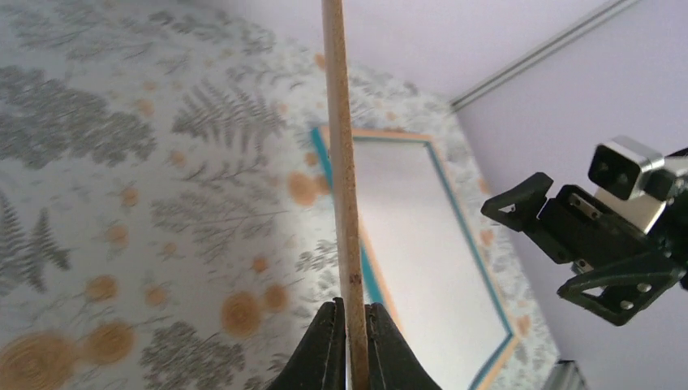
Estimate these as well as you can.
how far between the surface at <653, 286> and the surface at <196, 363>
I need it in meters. About 0.362 m apart.
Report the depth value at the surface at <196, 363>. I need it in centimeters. 28.3 cm from the camera.
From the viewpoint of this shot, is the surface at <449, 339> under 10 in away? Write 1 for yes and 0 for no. 0
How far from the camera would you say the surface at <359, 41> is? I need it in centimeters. It's about 62.6 cm away.
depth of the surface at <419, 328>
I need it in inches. It's 19.6 in away.
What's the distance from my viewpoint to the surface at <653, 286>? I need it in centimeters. 26.4 cm, roughly.
